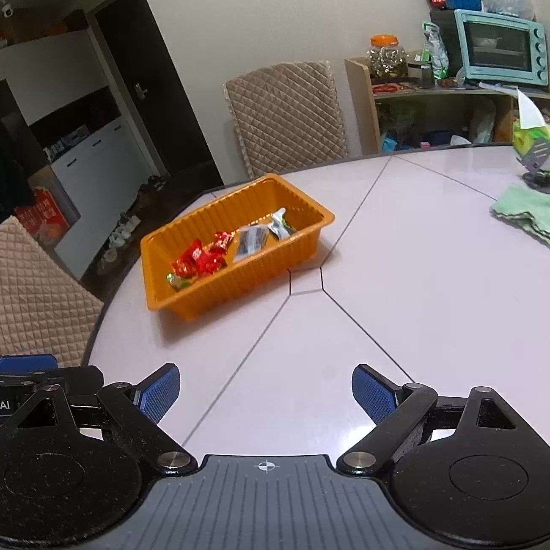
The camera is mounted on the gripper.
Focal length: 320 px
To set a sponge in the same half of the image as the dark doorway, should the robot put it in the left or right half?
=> left
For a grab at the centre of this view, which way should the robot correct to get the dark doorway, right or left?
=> left
